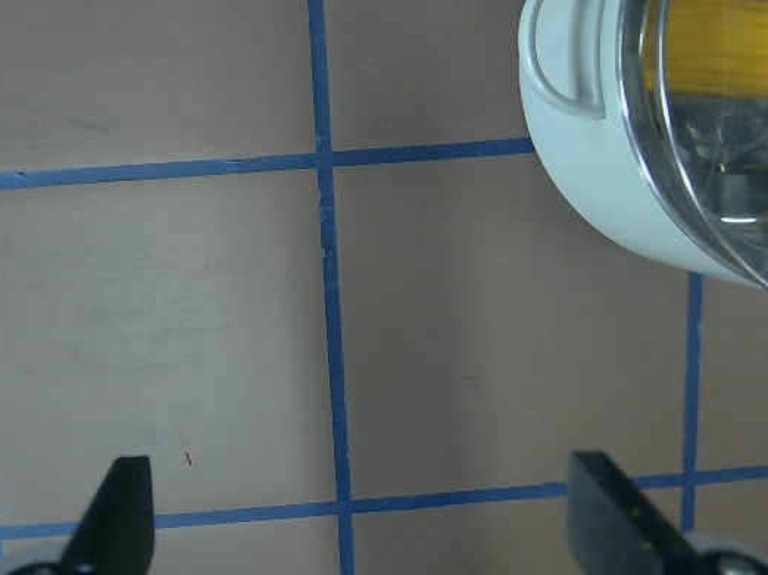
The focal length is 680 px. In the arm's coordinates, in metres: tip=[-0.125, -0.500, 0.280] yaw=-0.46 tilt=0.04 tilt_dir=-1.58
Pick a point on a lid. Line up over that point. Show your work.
Lid: at (695, 9)
Spot straight below the gripper: (312, 252)
Offset right in the image ≈ 0.183 m
Offset up in the image ≈ 0.135 m
Image right, in the arm's axes = (cos(yaw), sin(yaw)) = (cos(-0.46), sin(-0.46)) = (0.896, -0.444)
Image up, in the arm's axes = (-sin(yaw), cos(yaw)) = (0.444, 0.896)
Move = offset right × image right + offset up × image up = 0.183 × (0.896, -0.444) + 0.135 × (0.444, 0.896) = (0.224, 0.040) m
Goal = tip + move = (-0.125, -0.500) + (0.224, 0.040) = (0.099, -0.460) m
Distance to move = √(0.224² + 0.040²) = 0.228 m
Lined up already (within 0.02 m)? 0.228 ≥ 0.02, so no
